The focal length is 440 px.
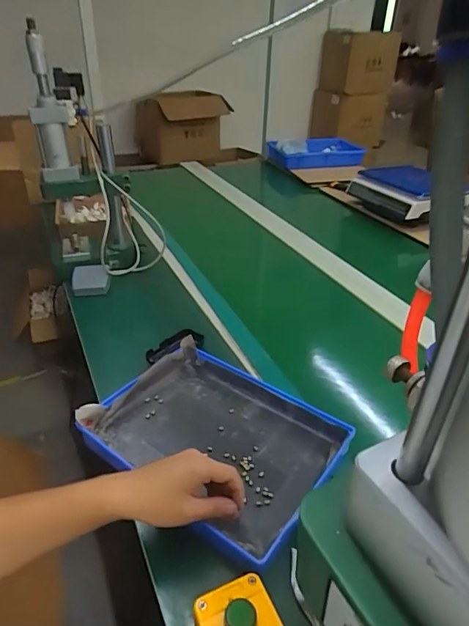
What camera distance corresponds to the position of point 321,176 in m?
1.912

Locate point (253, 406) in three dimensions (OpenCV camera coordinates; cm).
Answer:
(3.0, 15.0, 70.7)

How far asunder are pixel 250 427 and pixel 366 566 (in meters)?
0.520

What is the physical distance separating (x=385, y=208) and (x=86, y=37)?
1361 mm

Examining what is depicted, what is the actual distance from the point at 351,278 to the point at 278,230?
0.324 m

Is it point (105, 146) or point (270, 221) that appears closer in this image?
point (105, 146)

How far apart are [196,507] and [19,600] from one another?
0.976 meters

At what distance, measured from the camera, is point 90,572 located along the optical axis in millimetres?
1179

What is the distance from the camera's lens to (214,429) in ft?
2.167

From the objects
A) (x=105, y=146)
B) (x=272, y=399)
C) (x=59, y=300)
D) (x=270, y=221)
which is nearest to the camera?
(x=272, y=399)

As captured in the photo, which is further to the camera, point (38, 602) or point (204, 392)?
point (38, 602)

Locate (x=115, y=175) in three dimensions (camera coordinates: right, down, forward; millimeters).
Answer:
(-268, -309, 994)

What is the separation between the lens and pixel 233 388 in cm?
73.0

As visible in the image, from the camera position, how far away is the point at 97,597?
1154 mm

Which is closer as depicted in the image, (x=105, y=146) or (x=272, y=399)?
(x=272, y=399)

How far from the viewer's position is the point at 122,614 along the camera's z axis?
113.5cm

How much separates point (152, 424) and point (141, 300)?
0.394 m

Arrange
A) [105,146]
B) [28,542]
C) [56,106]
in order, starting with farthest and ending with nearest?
1. [105,146]
2. [56,106]
3. [28,542]

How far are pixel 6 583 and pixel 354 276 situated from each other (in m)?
1.196

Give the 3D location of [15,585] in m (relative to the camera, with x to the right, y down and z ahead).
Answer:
(-0.566, 0.705, 1.143)

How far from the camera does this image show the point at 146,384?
72.5cm

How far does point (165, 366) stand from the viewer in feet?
2.468

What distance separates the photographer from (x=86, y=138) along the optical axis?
101.9cm
